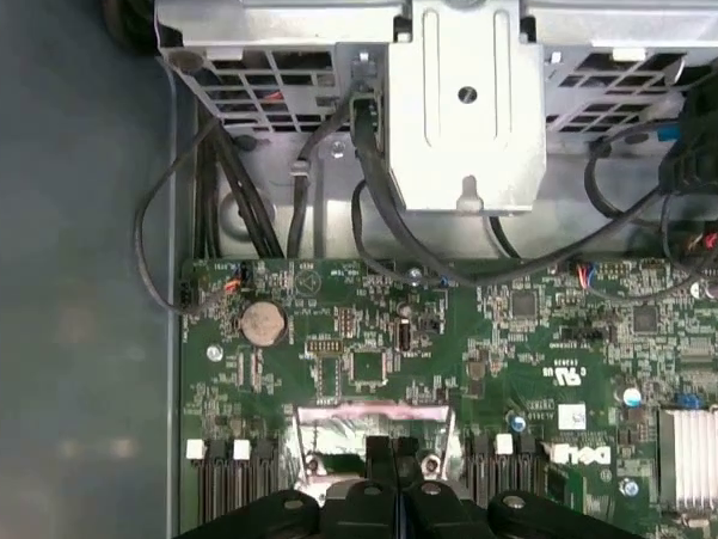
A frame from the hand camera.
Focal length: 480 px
I need the actual distance from the grey drive cage located at <467, 110> to pixel <608, 5>, not the on-screen one.
5.7 centimetres
Give me the direct distance from pixel <157, 184> to pixel <269, 269>.
6.2 centimetres
How far is pixel <269, 269> from me, looking through this camera?
22.5 centimetres
How far does pixel <157, 184> lie from the point of view of this shot?
19.5 centimetres
The grey drive cage located at <467, 110> — depth?
14.5 centimetres
Give me the range from the camera to pixel <311, 375>.
22.3 centimetres
Estimate the camera's range to pixel <608, 5>.
14.7 centimetres
Pixel <666, 306> is how far from the camera?
22.3 centimetres
